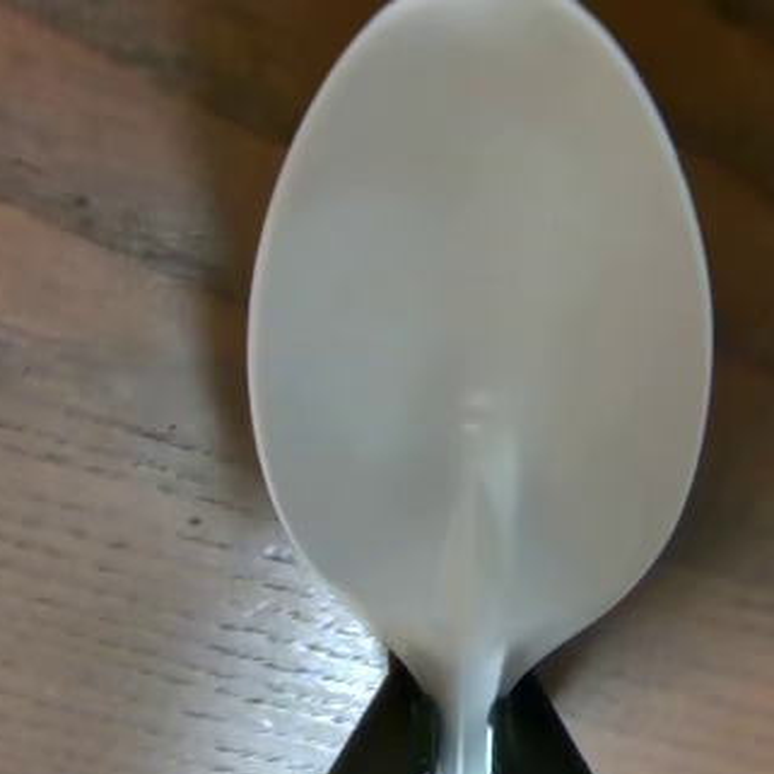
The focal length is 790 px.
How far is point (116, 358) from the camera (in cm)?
7.4
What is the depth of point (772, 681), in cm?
9.2
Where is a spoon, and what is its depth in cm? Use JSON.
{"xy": [481, 358], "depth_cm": 7.1}
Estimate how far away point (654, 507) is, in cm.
7.7
